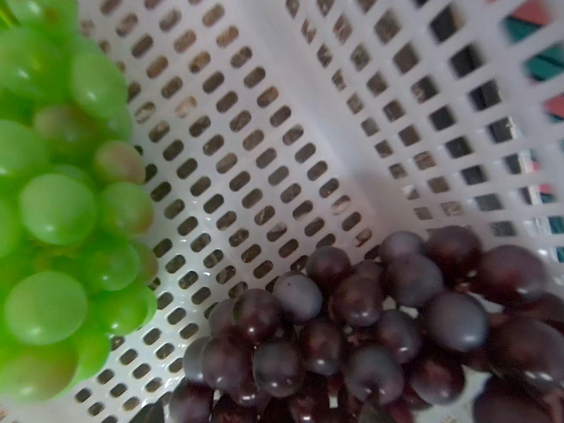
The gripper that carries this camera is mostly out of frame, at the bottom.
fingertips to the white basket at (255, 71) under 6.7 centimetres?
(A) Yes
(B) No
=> B
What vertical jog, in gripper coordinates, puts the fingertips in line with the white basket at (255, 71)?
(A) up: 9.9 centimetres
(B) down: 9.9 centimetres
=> A
